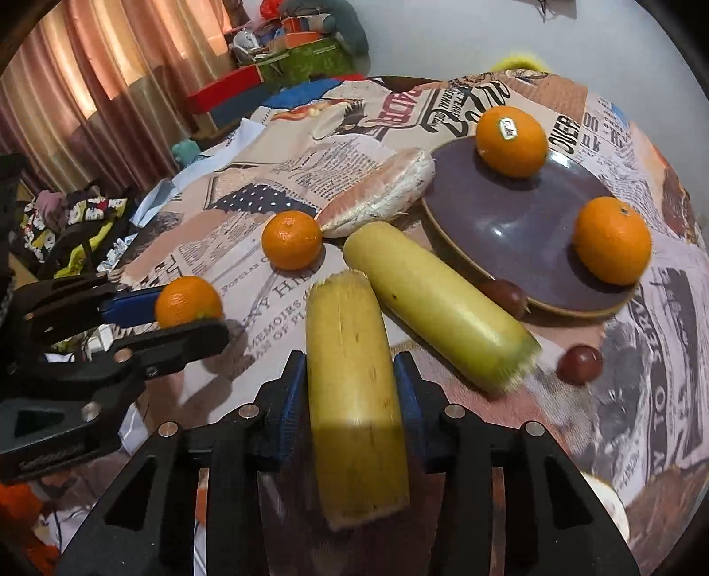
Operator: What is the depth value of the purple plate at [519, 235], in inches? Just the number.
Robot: 6.2
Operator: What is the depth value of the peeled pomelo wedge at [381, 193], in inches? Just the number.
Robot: 6.1
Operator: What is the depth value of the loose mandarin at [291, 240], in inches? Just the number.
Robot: 5.9
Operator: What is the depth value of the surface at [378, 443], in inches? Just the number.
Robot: 3.2
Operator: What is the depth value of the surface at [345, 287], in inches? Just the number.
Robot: 4.7
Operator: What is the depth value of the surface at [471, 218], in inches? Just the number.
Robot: 6.6
